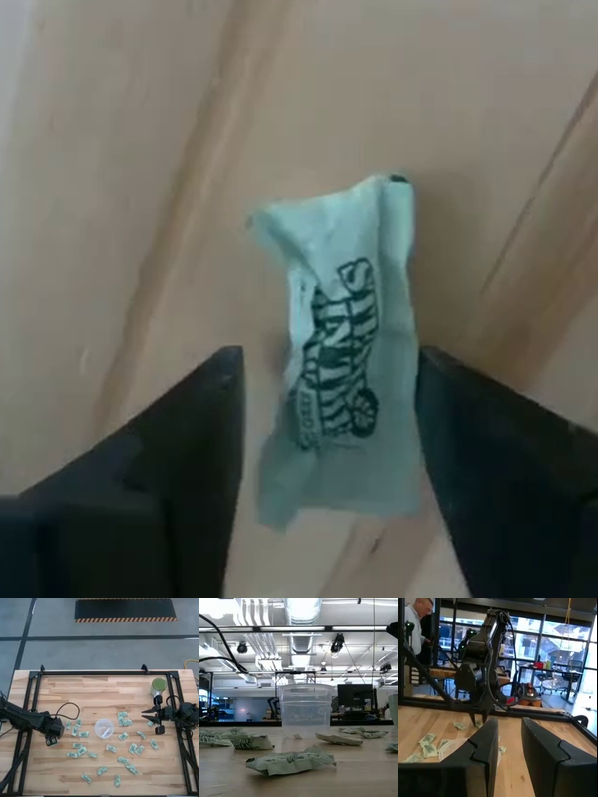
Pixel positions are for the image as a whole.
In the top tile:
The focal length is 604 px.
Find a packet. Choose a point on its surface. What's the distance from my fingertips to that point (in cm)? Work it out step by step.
Where the fingertips would meet: at (332, 375), depth ≈ 11.0 cm
Packet: at (331, 348), depth ≈ 9.5 cm
Ahead = object depth - fingertip depth = 9.5 - 11.0 = -1.5 cm
Right of the fingertips ≈ -0.1 cm
Down from the fingertips ≈ -0.7 cm
Distance = √(ahead² + right² + down²) = √((-1.5)² + (-0.1)² + (-0.7)²) = 1.7 cm
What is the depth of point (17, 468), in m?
0.128
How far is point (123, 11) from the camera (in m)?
0.096
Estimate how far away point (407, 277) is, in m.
0.104
